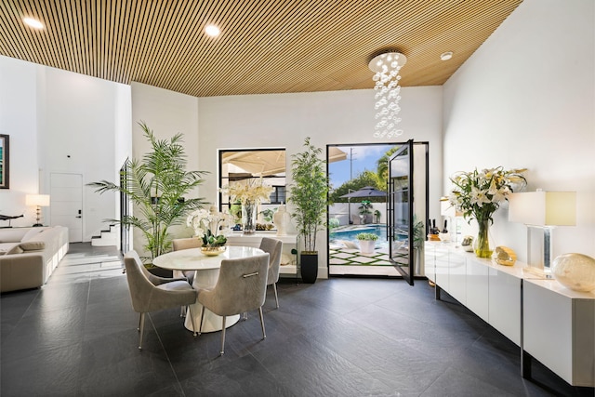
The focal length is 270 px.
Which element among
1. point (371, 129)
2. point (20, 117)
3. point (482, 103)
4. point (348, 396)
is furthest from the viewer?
point (20, 117)

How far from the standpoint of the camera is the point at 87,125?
818cm

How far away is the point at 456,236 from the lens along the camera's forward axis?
3842 millimetres

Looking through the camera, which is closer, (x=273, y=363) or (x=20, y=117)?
(x=273, y=363)

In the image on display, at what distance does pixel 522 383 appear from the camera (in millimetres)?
1942

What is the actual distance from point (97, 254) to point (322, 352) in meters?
6.57

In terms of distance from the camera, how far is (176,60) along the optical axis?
3627 millimetres

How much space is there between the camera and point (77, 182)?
8078 millimetres

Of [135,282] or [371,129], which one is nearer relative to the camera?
[135,282]

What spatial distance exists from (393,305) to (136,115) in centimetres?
472

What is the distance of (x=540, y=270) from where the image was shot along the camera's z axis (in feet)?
7.32

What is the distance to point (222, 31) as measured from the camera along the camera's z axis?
9.80 feet

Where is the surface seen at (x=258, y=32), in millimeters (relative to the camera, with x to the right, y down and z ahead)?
(-434, -1872, 3020)

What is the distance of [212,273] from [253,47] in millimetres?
2731

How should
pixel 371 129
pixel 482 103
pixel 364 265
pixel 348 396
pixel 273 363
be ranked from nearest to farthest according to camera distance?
1. pixel 348 396
2. pixel 273 363
3. pixel 482 103
4. pixel 371 129
5. pixel 364 265

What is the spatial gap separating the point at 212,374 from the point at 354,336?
133cm

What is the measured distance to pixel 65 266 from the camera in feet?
17.5

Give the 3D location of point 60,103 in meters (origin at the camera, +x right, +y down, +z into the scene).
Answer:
(-6.93, -2.78, 7.86)

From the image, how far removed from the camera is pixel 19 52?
334cm

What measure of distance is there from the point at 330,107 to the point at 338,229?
4.60 metres

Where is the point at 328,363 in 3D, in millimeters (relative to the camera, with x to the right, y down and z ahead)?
(252, 1332, 2172)

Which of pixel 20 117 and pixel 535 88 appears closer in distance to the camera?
pixel 535 88

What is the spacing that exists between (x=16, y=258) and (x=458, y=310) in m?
5.92
